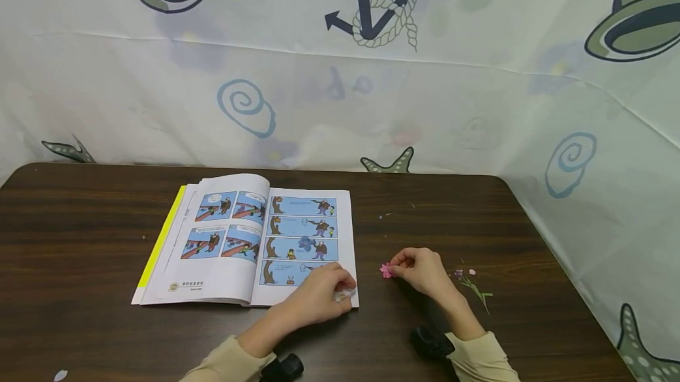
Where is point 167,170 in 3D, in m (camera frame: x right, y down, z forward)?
(-0.364, -0.048, 0.642)

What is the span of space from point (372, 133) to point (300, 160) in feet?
0.530

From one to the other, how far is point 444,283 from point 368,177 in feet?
1.065

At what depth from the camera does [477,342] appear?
15.95 inches

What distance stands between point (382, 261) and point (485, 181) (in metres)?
0.372

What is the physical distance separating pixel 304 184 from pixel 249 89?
9.05 inches

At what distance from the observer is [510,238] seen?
63.8 centimetres

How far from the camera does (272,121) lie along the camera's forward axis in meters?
0.582

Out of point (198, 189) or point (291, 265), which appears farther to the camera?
point (198, 189)

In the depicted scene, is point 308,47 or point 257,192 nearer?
point 308,47

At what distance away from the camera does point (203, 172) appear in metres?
0.658

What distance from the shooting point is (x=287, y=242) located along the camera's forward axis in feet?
1.744

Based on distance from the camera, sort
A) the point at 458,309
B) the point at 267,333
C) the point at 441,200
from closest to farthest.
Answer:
the point at 267,333, the point at 458,309, the point at 441,200

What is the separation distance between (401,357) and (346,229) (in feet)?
0.731

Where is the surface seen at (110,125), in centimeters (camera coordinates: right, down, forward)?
(-43.7, -13.8, 57.0)

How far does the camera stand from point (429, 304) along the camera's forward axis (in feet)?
1.685

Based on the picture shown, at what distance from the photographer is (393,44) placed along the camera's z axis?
490 mm

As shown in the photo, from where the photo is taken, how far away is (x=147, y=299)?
43.6 centimetres

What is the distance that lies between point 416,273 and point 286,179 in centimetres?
33.1

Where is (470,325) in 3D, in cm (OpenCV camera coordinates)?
(16.6, 19.1, 42.1)

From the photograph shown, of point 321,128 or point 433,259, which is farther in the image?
point 321,128

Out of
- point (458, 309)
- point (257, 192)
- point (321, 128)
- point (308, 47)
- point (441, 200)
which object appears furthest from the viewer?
point (441, 200)

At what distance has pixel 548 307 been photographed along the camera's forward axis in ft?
1.801
